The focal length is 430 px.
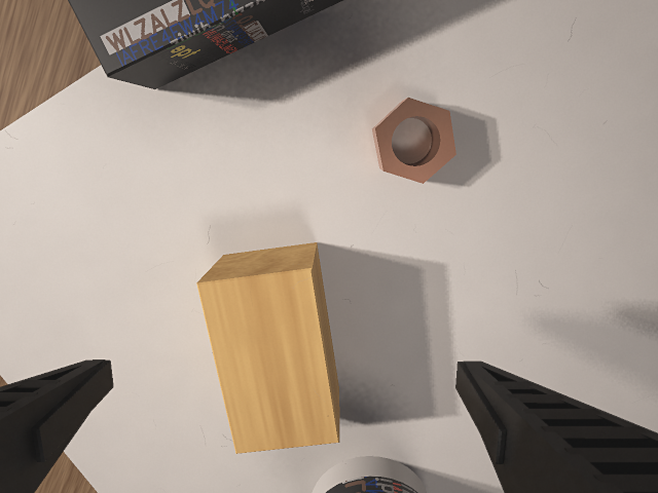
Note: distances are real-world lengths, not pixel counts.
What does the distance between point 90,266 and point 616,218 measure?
26.2cm

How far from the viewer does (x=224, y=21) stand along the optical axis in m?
0.15

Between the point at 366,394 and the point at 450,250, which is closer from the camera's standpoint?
the point at 450,250

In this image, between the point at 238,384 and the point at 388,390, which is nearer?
the point at 238,384

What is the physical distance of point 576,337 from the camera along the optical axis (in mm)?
223

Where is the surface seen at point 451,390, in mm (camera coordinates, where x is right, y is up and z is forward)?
(67, -79, 232)

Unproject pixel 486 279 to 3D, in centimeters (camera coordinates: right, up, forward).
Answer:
(8.0, -1.7, 21.6)

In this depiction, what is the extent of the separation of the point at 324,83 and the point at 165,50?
7.0cm

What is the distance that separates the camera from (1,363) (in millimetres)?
232

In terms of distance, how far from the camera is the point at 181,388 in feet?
0.77

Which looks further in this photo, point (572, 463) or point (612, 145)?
point (612, 145)

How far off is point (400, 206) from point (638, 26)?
0.13 meters

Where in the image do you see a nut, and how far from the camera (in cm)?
[436,150], 18.7 cm

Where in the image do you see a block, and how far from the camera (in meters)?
(272, 347), 0.178 meters

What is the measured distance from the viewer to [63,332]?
0.23m

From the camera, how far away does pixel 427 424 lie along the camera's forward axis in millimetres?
237

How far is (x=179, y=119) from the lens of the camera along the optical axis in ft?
0.65

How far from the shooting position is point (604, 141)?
198mm

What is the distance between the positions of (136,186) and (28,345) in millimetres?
109
